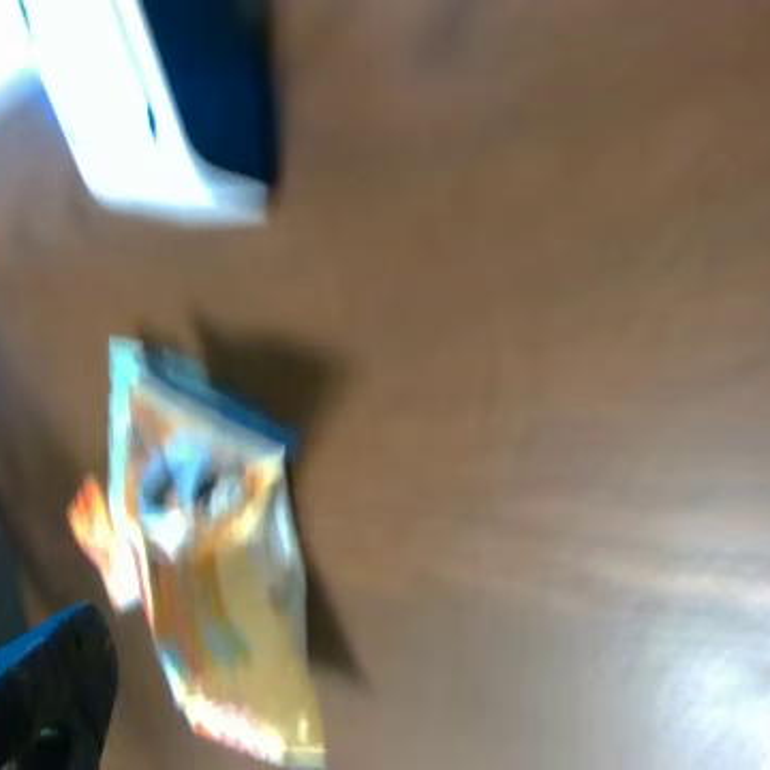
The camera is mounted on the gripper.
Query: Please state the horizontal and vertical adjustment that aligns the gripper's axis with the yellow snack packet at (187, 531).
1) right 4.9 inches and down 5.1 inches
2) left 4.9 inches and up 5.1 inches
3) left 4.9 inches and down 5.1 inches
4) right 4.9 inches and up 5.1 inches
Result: 3
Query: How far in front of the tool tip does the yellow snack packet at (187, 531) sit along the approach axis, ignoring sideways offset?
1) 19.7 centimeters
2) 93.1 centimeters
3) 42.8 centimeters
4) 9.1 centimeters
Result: 1
